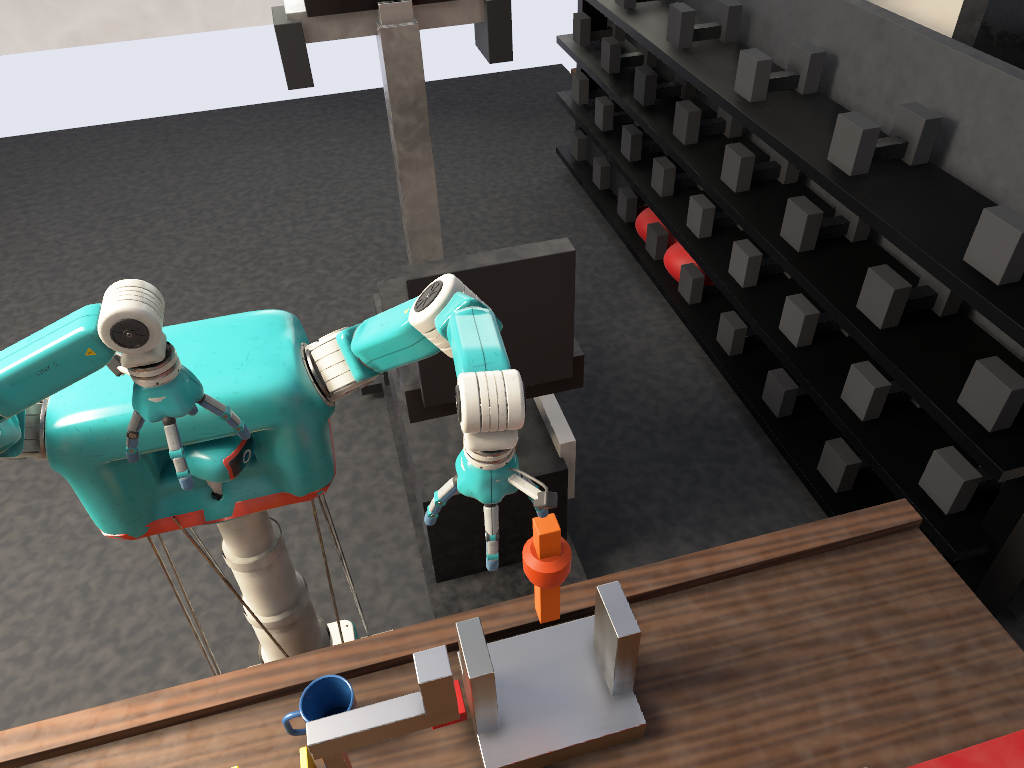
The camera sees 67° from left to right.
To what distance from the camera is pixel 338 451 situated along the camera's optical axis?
122.05 inches

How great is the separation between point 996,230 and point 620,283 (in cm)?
223.5

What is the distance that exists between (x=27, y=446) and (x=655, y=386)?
8.272 feet

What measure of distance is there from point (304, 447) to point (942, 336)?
1844mm

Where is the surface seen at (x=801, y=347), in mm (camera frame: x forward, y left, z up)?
(2706, -1016, 128)

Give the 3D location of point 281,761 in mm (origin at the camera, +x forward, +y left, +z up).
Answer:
(1320, 395, -646)

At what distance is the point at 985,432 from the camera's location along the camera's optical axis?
1927mm

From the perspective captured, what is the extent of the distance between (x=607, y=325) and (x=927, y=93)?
1676 millimetres

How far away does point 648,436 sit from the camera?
3.103 metres

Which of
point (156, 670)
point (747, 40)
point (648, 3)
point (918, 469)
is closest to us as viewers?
point (918, 469)

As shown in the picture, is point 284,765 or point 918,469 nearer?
point 284,765

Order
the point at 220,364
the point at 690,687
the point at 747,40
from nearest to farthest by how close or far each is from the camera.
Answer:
1. the point at 220,364
2. the point at 690,687
3. the point at 747,40

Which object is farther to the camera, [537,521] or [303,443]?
[303,443]

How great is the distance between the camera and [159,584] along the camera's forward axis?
8.695 feet

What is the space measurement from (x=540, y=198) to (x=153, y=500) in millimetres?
3632

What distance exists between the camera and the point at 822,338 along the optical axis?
274.0 cm

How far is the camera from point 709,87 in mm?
2810

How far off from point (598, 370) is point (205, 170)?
3223mm

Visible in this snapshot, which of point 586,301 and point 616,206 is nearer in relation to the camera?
point 586,301

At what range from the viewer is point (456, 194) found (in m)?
4.713

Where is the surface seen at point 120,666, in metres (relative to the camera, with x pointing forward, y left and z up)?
(2.424, 1.231, -0.888)

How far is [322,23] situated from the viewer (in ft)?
7.583

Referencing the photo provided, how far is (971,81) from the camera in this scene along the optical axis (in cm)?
215.2
